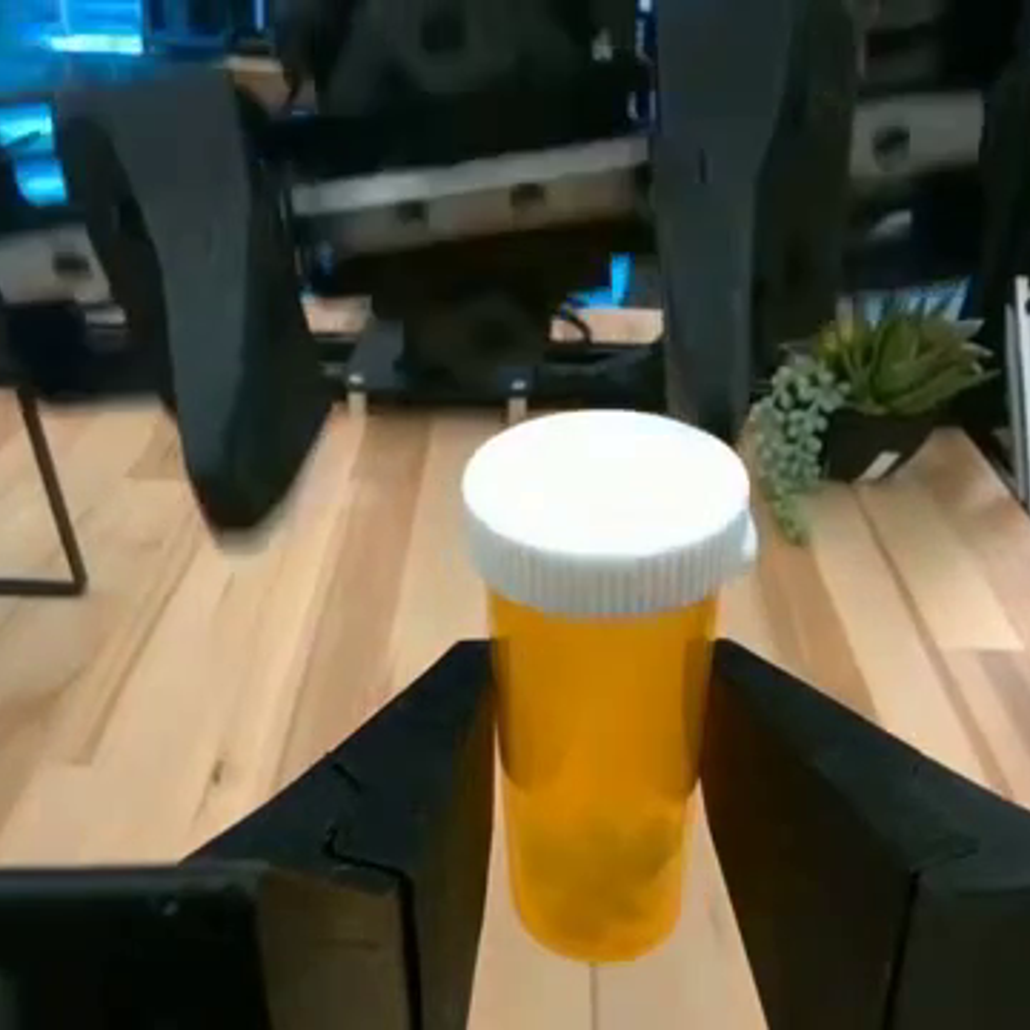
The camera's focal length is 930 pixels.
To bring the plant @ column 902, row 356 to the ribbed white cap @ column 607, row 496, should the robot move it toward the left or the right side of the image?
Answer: left
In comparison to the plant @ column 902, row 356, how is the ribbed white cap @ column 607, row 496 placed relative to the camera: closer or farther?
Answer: closer
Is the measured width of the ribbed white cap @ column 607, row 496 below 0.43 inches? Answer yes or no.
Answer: no
